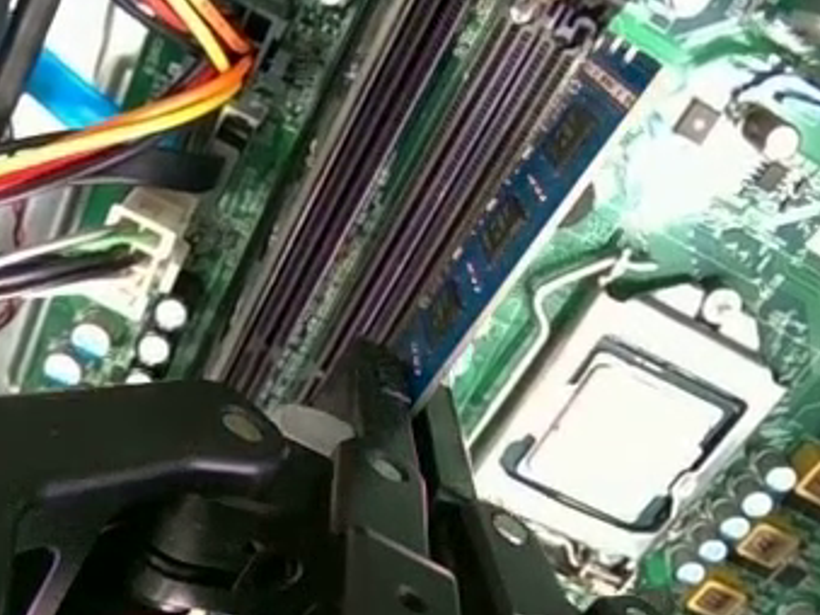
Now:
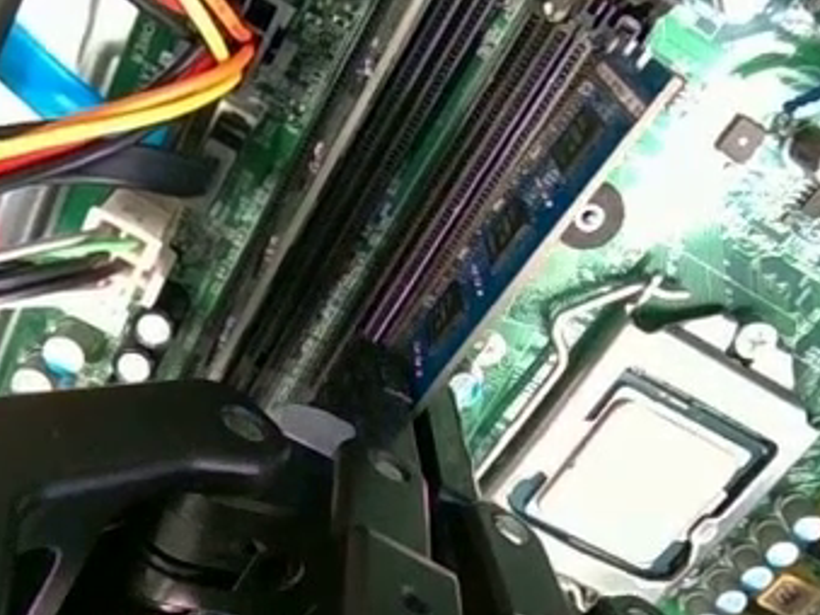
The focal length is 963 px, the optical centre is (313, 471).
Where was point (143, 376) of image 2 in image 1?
[160, 360]
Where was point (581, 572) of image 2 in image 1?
[570, 526]
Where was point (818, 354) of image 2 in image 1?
[781, 317]
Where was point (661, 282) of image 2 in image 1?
[631, 255]
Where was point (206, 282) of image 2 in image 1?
[218, 269]
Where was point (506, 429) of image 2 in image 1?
[495, 396]
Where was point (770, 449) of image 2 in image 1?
[740, 406]
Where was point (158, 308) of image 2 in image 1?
[175, 294]
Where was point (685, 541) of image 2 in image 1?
[666, 495]
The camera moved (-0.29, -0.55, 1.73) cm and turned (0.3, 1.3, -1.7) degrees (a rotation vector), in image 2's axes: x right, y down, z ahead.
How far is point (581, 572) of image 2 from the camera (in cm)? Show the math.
In image 1: (570, 526)
Lens distortion: small
Corrected for the turn = (570, 526) rotated by (-0.3, -1.3, 1.7) degrees = (545, 538)
Parallax in x = 545 - 581 = -36 px
Pixels from centre = 545 - 313 = 232 px
Depth = (focal length * move right - pixels from centre * move ahead) / parallax = (963 * (-0.29) - 232 * 1.73) / (-36) = (-279.27 - 401.36) / (-36) = -680.63 / (-36) = 18.9 cm
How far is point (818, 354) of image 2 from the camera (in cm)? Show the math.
In image 1: (781, 317)
Lens distortion: small
Corrected for the turn = (781, 317) rotated by (-0.3, -1.3, 1.7) degrees = (758, 337)
Parallax in x = 758 - 818 = -60 px
Pixels from centre = 758 - 313 = 445 px
Depth = (focal length * move right - pixels from centre * move ahead) / parallax = (963 * (-0.29) - 445 * 1.73) / (-60) = (-279.27 - 769.85) / (-60) = -1049.12 / (-60) = 17.5 cm
